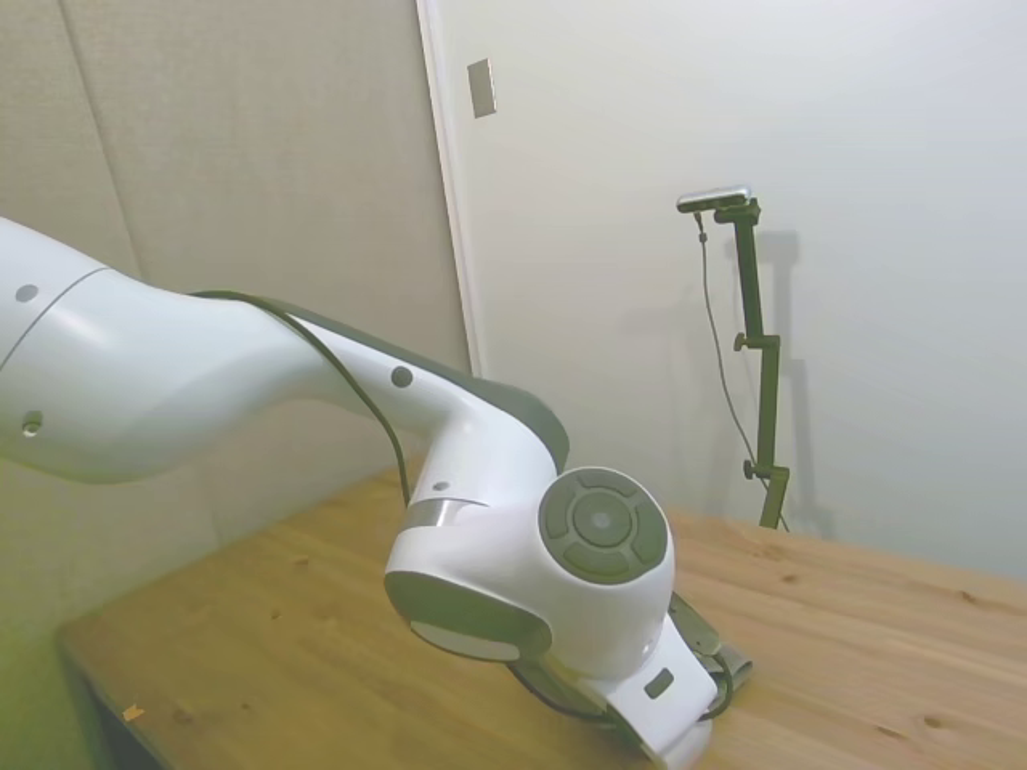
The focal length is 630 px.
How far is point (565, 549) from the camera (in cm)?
32.9
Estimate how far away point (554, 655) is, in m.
0.430
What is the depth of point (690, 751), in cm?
43.5
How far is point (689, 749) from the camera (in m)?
0.433
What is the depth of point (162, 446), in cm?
31.7
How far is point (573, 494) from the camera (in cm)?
34.7
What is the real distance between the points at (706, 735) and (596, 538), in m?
0.221
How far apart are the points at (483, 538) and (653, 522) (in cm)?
9.6
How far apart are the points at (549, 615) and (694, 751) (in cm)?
18.3
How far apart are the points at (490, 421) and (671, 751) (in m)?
0.254
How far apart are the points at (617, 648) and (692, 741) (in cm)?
12.2
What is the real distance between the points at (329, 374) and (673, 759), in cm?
34.5
